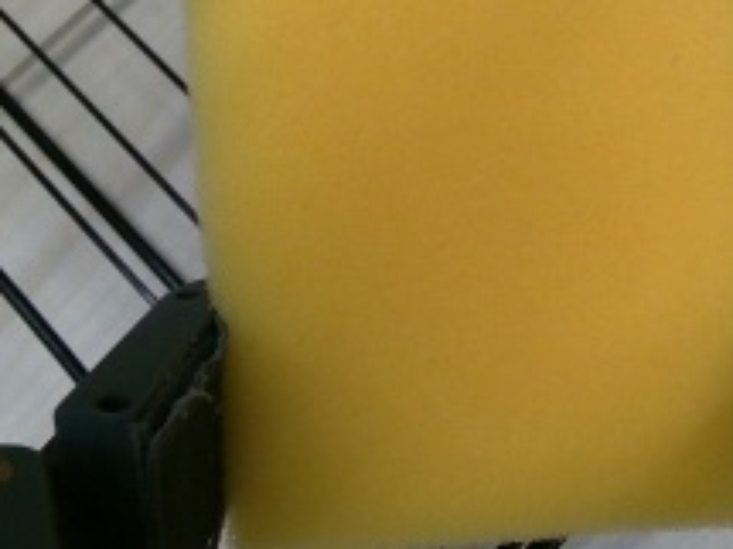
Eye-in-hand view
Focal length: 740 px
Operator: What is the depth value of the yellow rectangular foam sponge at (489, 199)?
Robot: Around 8.4 centimetres
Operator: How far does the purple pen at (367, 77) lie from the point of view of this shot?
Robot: No purple pen in this image
